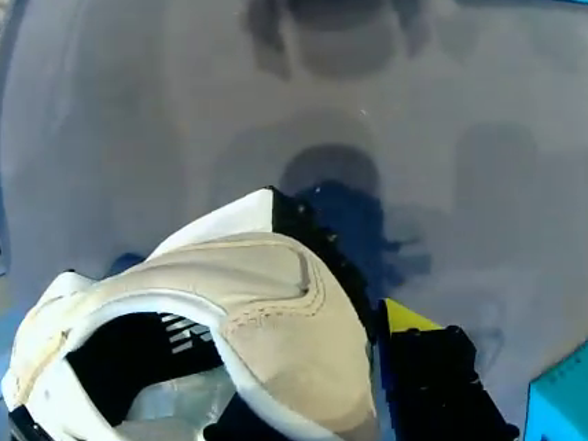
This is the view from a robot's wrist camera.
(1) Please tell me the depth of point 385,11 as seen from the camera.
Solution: Approx. 16 centimeters
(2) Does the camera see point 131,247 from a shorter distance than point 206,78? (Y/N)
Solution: N
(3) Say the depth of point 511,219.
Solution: Approx. 18 centimeters
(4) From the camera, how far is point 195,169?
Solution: Approx. 20 centimeters
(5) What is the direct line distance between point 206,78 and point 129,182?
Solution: Approx. 10 centimeters
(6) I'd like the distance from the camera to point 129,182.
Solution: Approx. 21 centimeters
